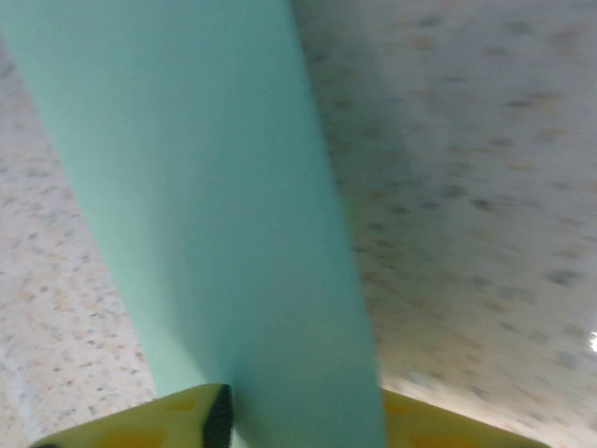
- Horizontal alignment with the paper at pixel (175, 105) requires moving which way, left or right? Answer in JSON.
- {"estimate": "left"}
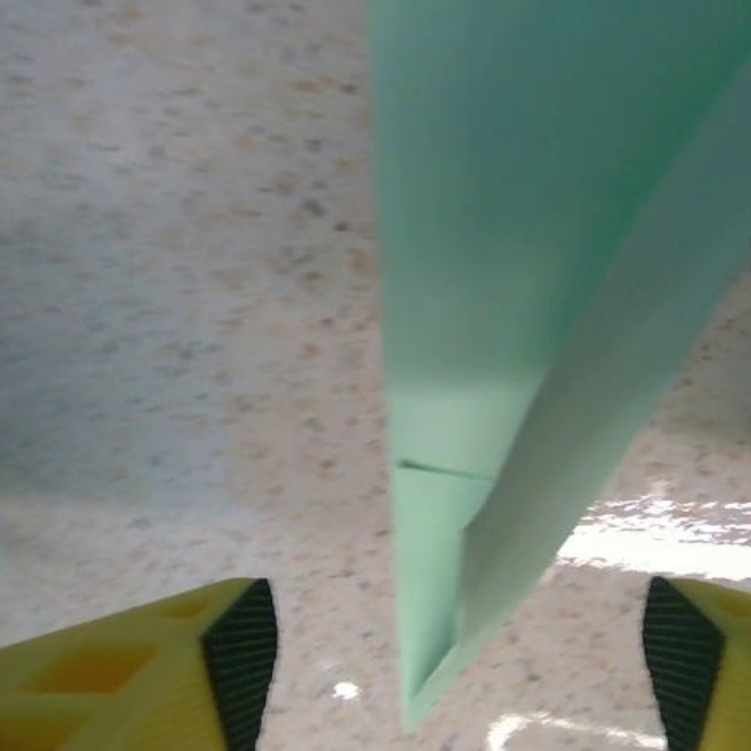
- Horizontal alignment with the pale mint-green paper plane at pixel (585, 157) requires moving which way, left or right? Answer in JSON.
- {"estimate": "right"}
